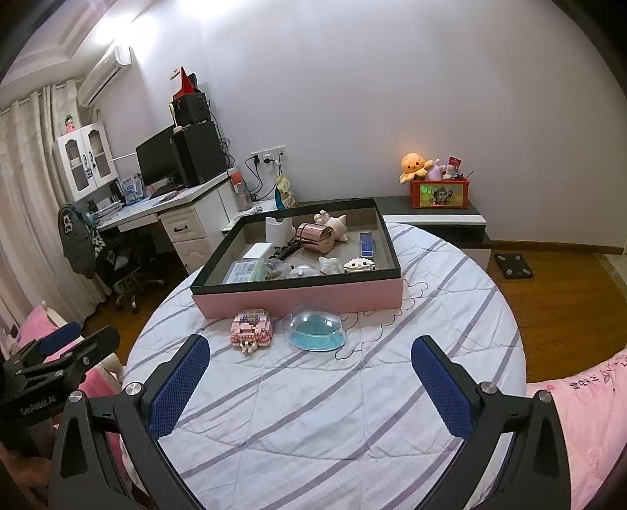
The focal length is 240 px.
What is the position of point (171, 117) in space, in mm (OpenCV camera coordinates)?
(-1037, -1145, 1352)

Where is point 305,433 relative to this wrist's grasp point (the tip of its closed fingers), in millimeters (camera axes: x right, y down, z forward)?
(-4, 110, 51)

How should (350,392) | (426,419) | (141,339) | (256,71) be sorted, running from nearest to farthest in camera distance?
1. (426,419)
2. (350,392)
3. (141,339)
4. (256,71)

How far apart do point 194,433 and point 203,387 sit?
0.193 feet

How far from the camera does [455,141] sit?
107.0 cm

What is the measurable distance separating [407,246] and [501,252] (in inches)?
58.67

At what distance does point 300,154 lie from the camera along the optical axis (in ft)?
4.483

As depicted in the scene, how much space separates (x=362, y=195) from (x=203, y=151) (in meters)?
1.011

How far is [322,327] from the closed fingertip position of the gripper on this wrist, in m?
0.156

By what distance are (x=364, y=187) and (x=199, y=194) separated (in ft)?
3.135

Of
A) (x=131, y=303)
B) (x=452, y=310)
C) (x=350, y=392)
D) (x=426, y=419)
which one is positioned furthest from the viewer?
(x=131, y=303)

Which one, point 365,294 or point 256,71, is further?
point 256,71

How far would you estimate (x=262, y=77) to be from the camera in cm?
110.3

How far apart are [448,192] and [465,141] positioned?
38.7cm

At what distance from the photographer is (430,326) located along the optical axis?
24.6 cm

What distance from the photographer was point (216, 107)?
1259 mm

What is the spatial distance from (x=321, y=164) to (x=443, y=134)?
30.31 inches

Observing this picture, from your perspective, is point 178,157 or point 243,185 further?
point 243,185

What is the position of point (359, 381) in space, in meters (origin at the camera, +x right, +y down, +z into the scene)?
(0.050, 0.109, 0.216)

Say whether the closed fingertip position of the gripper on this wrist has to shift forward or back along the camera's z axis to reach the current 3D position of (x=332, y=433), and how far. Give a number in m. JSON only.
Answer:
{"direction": "forward", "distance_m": 0.047}

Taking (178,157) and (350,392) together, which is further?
(178,157)

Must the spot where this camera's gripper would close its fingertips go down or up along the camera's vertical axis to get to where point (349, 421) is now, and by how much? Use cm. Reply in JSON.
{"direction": "down", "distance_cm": 9.9}

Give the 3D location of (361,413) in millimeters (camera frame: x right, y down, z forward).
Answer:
(47, 130, 187)

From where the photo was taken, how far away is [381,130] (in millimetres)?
1169

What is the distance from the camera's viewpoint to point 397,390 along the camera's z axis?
0.197 metres

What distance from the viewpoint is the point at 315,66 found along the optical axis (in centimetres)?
101.4

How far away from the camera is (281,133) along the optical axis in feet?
4.305
